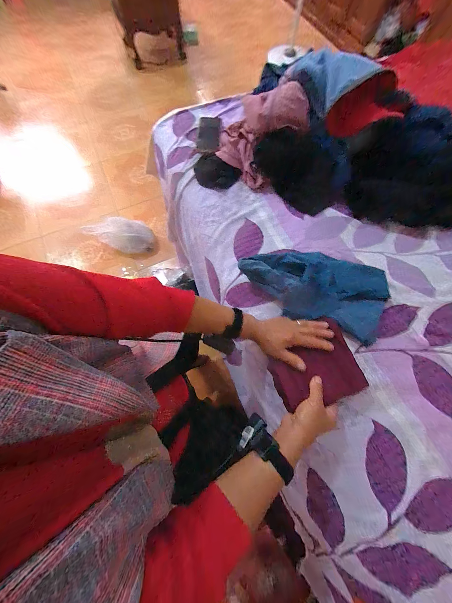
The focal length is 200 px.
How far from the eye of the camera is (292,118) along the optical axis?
0.505 metres

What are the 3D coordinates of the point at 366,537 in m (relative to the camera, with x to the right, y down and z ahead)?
(0.250, 0.420, 0.361)

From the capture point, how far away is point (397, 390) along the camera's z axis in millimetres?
426

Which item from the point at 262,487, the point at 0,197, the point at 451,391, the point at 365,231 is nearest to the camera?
the point at 262,487

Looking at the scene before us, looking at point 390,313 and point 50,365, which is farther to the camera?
point 390,313

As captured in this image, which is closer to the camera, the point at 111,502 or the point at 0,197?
the point at 111,502

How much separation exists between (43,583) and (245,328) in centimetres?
36.0

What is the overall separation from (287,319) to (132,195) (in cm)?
151.4

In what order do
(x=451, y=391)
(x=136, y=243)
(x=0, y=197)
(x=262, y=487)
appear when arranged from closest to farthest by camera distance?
(x=262, y=487), (x=451, y=391), (x=136, y=243), (x=0, y=197)

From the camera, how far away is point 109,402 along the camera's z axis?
20.4cm

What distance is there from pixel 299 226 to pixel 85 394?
58.0 cm

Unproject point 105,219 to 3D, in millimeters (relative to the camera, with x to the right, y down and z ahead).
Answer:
(-677, -459, 1137)

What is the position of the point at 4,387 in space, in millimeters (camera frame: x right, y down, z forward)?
(-161, 62, 147)

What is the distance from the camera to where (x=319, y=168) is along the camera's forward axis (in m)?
0.537

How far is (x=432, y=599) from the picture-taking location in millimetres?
322

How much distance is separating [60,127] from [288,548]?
9.980 feet

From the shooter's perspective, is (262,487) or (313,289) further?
(313,289)

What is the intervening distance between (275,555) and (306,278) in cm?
78.7

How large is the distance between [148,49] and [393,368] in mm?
2757

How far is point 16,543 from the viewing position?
0.457 feet

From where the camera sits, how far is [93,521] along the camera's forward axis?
0.555 ft

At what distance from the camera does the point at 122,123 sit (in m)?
1.646

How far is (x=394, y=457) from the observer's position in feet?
1.276
